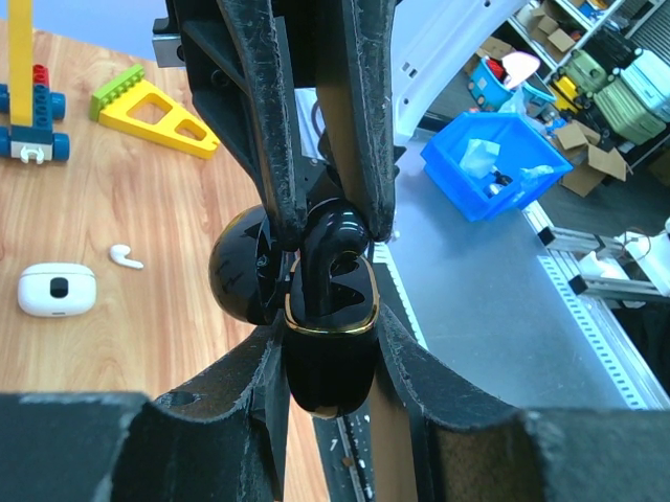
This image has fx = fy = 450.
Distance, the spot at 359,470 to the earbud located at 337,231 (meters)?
Estimated: 0.366 meters.
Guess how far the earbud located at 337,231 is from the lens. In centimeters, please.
It's roughly 9.6 centimeters from the lens.
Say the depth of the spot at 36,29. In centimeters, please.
Approximately 55.8 centimeters.
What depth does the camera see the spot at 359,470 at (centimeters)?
It's 40.1 centimeters away.
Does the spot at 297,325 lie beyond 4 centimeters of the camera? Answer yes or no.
Yes
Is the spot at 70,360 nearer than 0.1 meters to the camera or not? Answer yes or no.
No
